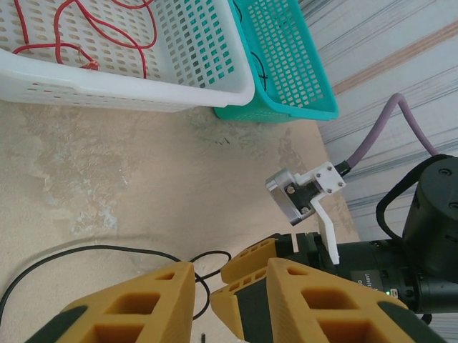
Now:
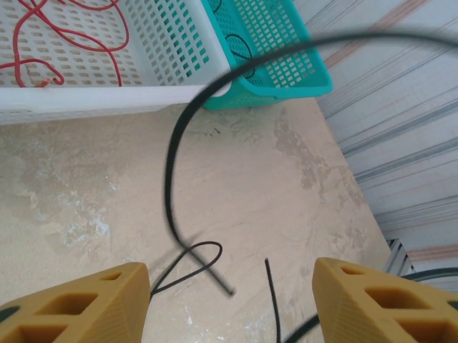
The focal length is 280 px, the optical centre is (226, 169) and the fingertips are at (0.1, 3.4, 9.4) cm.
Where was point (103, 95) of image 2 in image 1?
[138, 85]
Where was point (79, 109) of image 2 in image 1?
[115, 95]
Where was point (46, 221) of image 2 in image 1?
[56, 205]
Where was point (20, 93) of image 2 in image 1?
[68, 70]
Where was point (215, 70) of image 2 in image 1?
[239, 80]
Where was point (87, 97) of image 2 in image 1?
[125, 85]
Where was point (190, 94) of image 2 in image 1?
[217, 99]
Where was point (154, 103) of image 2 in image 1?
[183, 102]
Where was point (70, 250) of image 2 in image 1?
[77, 239]
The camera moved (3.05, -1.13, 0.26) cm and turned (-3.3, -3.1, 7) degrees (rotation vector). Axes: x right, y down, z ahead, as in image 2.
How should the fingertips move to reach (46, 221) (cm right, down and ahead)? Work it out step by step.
Same point in image 1: (56, 205)
Lens distortion: small
Without the rotation = (56, 205) rotated by (3.3, 3.1, -7) degrees = (82, 207)
Disparity in x = 82 - 46 = 36 px
Pixels from centre = 82 - 226 = -144 px
Depth = (focal length * move right - pixels from centre * move ahead) / disparity = (280 * 3.05 - (-144) * 0.26) / 36 = (854 - (-37.44)) / 36 = 891.44 / 36 = 24.8 cm
Right of the camera ≈ -16.2 cm
Down from the camera ≈ 4.6 cm
From the fingertips = (right, down, depth) - fingertips = (-16.2, 4.6, 24.8) - (0.1, 3.4, 9.4) = (-16.3, 1.2, 15.4) cm
Between the fingers? no
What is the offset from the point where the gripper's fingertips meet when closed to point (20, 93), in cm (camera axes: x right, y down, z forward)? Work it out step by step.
Same point in image 1: (68, 70)
Lens distortion: small
Without the rotation = (68, 70) rotated by (3.3, 3.1, -7) degrees = (73, 74)
Disparity in x = 73 - 20 = 53 px
Pixels from centre = 73 - 226 = -153 px
Depth = (focal length * move right - pixels from centre * move ahead) / disparity = (280 * 3.05 - (-153) * 0.26) / 53 = (854 - (-39.78)) / 53 = 893.78 / 53 = 16.9 cm
Right of the camera ≈ -12.6 cm
Down from the camera ≈ -4.7 cm
From the fingertips = (right, down, depth) - fingertips = (-12.6, -4.7, 16.9) - (0.1, 3.4, 9.4) = (-12.7, -8.1, 7.5) cm
Between the fingers? no
